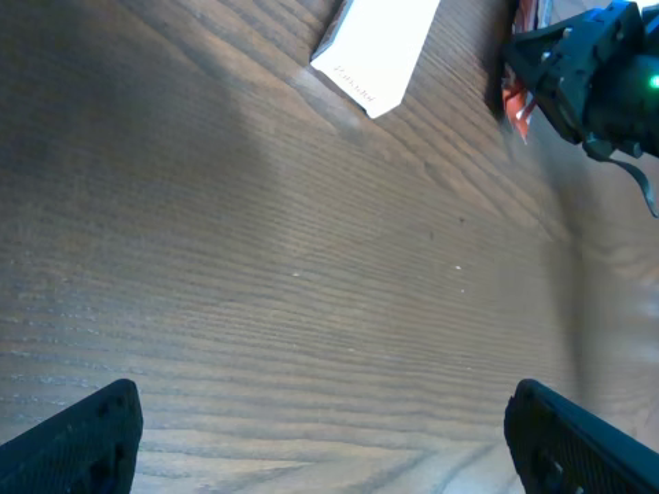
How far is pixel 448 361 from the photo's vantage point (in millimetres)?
317

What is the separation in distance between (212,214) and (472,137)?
22.9 centimetres

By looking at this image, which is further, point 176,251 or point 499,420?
point 499,420

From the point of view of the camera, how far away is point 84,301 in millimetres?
170

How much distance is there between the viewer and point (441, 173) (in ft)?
1.05

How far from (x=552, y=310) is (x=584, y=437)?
0.40 m

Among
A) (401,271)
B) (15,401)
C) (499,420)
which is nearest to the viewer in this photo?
(15,401)

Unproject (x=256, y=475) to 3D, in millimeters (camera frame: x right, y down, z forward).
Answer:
(-36, 111, 215)

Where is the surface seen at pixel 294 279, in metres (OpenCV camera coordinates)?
(-0.018, 0.017, 0.234)

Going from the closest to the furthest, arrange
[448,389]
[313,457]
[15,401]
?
[15,401] < [313,457] < [448,389]

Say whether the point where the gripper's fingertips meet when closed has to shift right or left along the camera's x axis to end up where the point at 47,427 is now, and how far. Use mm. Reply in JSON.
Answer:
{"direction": "left", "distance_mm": 43}

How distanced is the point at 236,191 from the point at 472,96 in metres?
0.23

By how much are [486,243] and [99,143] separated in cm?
28.4

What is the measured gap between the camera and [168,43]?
0.20 m

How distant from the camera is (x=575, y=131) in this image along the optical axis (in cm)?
32.9

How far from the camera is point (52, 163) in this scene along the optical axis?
0.17m

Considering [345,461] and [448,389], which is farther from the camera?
[448,389]

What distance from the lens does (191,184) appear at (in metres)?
0.20

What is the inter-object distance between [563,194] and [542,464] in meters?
0.43

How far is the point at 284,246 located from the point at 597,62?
24.2 cm

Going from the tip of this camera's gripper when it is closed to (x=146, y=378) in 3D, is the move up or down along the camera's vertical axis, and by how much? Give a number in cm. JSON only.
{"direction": "down", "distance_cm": 2.1}

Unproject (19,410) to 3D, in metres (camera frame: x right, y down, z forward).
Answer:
(-0.110, 0.058, 0.155)

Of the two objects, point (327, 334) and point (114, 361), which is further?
point (327, 334)

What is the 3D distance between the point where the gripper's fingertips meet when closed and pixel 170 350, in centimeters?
11.7

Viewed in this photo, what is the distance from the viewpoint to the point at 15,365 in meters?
0.15

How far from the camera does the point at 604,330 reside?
1.663 ft

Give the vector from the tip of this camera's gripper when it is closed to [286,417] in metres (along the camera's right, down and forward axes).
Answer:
(-0.020, 0.054, 0.133)
